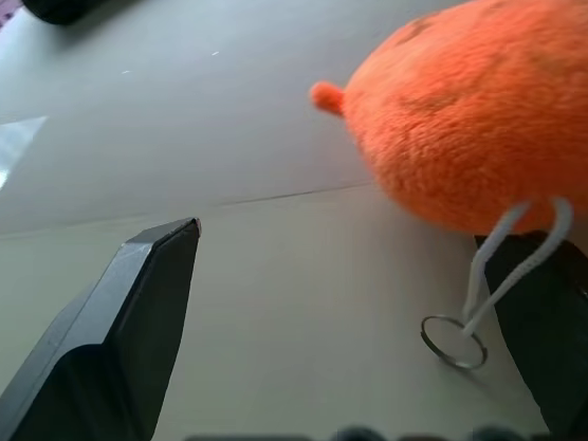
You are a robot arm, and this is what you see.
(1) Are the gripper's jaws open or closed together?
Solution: The gripper's jaws are open, with a gap between them.
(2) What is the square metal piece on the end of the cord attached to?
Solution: The metal piece on the cord is a round ring, not a square, and the cord appears to be attached to the fuzzy toy.
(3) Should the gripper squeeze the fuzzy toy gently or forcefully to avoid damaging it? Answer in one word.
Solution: Gently
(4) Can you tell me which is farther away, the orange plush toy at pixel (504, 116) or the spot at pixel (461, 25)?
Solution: the spot at pixel (461, 25)
